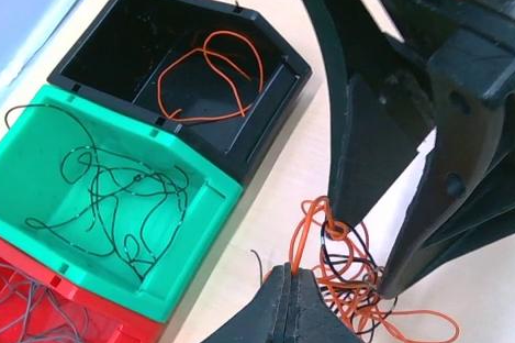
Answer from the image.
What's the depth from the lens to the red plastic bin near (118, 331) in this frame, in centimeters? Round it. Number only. 29
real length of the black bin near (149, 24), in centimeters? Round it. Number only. 18
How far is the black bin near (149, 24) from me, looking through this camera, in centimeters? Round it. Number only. 41
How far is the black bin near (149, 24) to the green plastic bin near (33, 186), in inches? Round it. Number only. 7
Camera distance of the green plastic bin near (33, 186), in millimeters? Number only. 361
